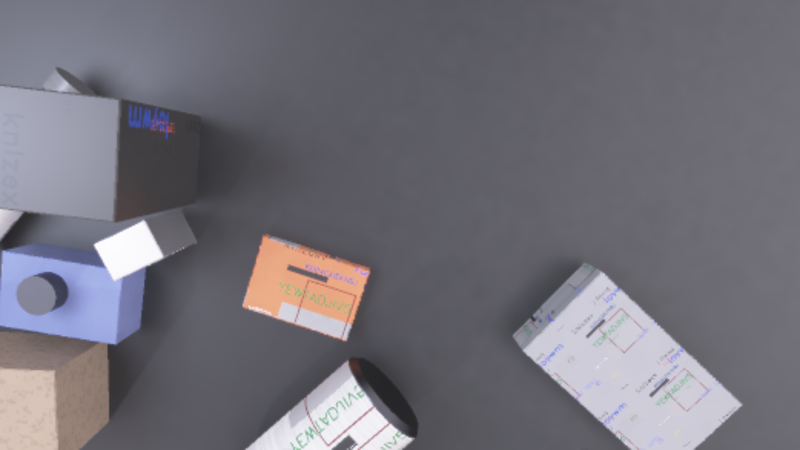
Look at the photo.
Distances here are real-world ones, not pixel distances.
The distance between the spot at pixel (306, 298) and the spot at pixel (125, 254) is 4.7 inches.
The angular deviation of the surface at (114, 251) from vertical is 90°.
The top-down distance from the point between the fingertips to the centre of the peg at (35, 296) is 8.8 inches.
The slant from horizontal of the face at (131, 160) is 90°.
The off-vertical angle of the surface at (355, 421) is 76°.
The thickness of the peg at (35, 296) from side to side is 0.9 inches.
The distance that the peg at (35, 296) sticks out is 0.7 inches.
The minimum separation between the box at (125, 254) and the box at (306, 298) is 1.7 inches.
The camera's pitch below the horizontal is 84°.
